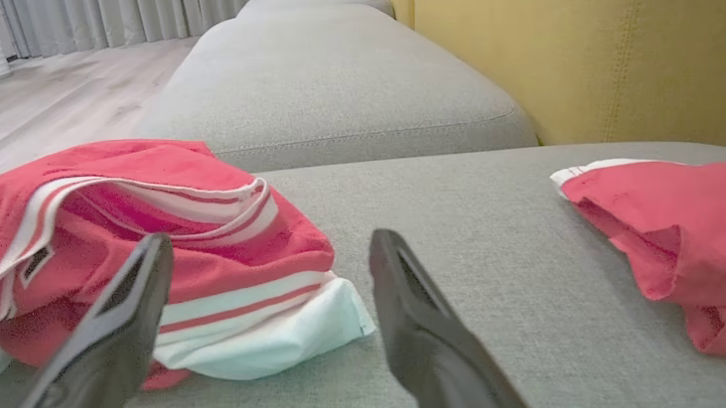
**Question:** how far apart the small dark tag @ [35, 265] and the surface at [220, 316]
Answer in a sentence.
**Answer:** The real-world distance between the small dark tag @ [35, 265] and the surface at [220, 316] is approximately 8.0 centimetres.

